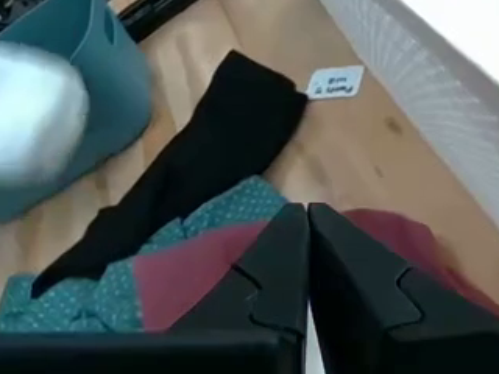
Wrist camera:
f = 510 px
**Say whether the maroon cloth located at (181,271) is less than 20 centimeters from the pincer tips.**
yes

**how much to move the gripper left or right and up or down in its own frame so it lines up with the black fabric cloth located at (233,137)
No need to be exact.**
4 centimeters to the left, 9 centimeters down

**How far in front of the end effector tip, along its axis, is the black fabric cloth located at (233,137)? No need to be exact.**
about 30 centimeters

